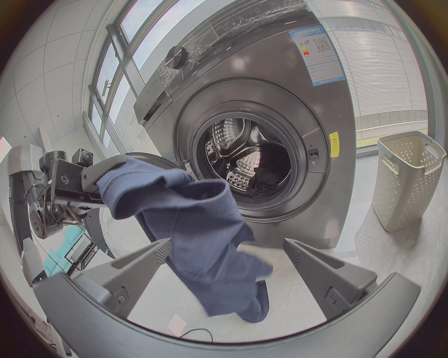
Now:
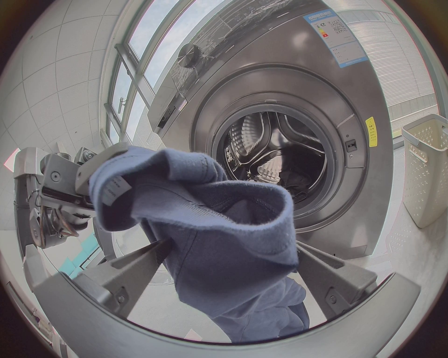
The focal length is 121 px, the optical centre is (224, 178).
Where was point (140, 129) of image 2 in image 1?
[123, 110]
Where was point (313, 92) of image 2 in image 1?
[284, 106]
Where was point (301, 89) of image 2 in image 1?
[273, 102]
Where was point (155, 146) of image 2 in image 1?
[137, 130]
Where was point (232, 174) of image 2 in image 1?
[211, 168]
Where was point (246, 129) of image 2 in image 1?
[228, 124]
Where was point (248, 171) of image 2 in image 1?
[228, 163]
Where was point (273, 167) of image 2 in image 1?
[252, 161]
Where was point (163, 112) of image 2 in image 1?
[149, 107]
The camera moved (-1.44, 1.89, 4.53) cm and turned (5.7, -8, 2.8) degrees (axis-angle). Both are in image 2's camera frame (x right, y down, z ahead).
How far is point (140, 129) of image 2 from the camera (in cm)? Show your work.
Same point in image 1: (123, 110)
Lens distortion: too large to triangulate
Depth: about 170.2 cm
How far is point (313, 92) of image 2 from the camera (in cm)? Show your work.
Same point in image 1: (284, 106)
Lens distortion: too large to triangulate
Depth: about 14.8 cm
